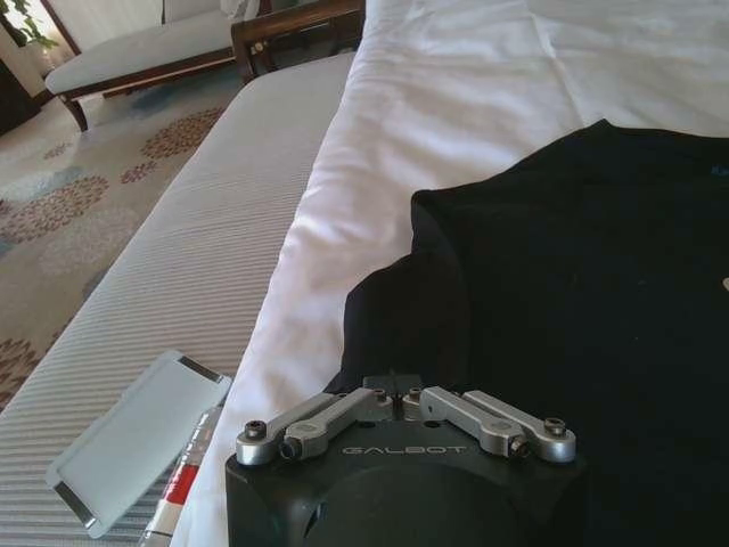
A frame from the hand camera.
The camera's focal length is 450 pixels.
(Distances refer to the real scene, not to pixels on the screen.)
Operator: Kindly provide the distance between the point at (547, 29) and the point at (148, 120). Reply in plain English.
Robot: Around 2.966 metres, point to point.
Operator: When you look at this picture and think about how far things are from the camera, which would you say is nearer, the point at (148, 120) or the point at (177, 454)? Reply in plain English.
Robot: The point at (177, 454).
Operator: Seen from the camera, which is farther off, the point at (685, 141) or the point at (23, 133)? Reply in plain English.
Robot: The point at (23, 133) sits farther back.
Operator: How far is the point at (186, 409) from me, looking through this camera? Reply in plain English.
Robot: I'd say 0.514 metres.
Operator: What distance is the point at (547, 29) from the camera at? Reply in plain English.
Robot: About 0.594 metres from the camera.
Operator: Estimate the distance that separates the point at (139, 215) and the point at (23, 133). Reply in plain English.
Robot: Somewhere around 2.538 metres.
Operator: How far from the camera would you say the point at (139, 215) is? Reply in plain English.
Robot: I'd say 1.958 metres.
